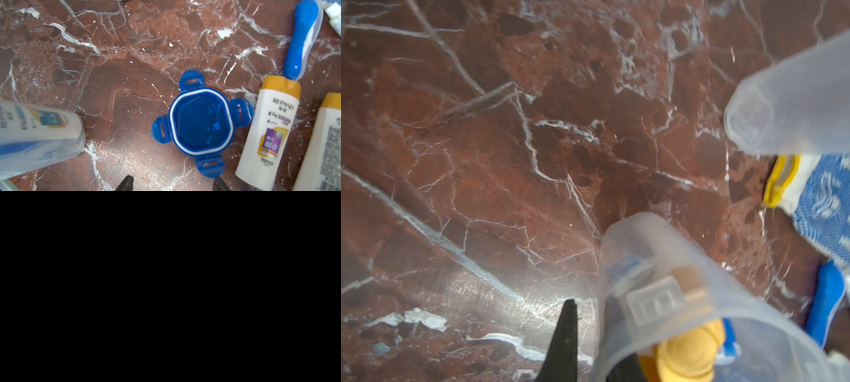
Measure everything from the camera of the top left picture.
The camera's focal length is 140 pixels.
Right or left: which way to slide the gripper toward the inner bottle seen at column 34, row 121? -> left
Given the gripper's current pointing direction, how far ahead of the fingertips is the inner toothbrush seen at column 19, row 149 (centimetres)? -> around 2.9 centimetres
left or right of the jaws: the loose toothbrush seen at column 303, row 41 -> right
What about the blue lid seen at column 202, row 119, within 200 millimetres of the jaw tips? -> yes
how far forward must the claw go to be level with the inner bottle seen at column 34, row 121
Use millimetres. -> around 55 millimetres
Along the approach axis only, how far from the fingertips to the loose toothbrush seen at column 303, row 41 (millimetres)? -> around 120 millimetres
